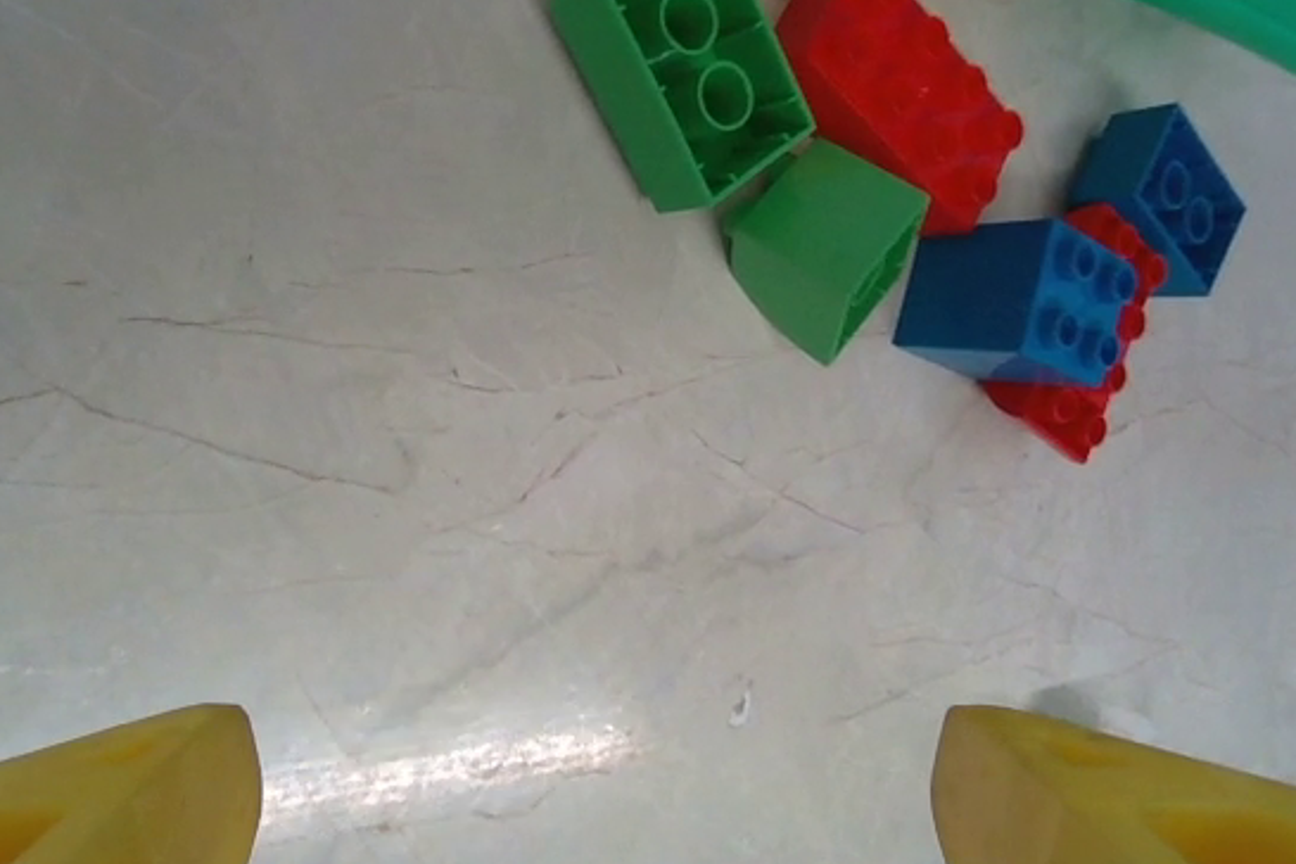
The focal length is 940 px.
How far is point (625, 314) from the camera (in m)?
0.200
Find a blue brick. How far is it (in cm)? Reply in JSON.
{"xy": [1150, 164], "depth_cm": 24.6}
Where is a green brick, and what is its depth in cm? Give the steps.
Location: (668, 34)
Edge pixels: (601, 112), (769, 24)
Span in the image = √((769 - 601)² + (112 - 24)²) = 190 px
Physical span ≈ 3.7 cm
Depth = focal length × physical span / span in the image = 940 × 3.7 / 190 = 18.3 cm
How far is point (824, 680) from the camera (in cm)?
23.8
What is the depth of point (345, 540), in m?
0.175
